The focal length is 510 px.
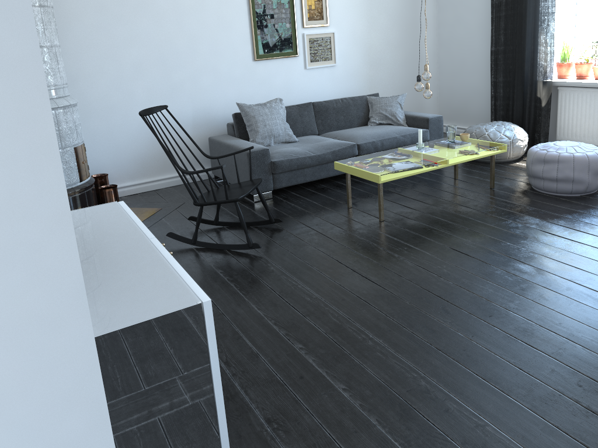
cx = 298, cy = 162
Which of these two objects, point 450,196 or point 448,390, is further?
point 450,196

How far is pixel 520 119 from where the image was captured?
5.91 meters

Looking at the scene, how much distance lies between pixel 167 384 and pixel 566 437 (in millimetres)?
1401

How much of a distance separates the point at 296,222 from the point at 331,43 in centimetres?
281

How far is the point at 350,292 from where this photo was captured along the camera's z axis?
9.61ft

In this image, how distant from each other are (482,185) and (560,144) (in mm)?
727

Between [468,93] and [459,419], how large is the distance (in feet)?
17.5

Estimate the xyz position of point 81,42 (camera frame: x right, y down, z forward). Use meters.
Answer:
(-2.02, -1.12, 4.78)

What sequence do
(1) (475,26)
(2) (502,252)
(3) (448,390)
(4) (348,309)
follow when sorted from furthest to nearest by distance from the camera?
(1) (475,26) > (2) (502,252) > (4) (348,309) > (3) (448,390)

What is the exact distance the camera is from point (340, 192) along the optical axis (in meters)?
4.77

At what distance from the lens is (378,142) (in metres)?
5.23

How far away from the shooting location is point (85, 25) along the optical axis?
477 centimetres

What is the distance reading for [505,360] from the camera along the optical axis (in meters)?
2.24

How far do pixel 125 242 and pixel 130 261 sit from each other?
0.41 m

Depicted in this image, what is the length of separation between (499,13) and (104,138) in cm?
451

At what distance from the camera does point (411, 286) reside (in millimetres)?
2942

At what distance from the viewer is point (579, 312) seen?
8.39 feet

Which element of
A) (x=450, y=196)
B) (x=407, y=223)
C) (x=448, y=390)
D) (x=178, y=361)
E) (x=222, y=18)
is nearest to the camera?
(x=178, y=361)

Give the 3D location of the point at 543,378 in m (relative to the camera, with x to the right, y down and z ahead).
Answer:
(1.01, 0.89, 2.11)

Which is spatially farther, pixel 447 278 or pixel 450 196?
pixel 450 196

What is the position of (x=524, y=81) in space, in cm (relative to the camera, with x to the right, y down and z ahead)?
(252, -90, 573)

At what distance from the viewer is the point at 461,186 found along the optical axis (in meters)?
4.71
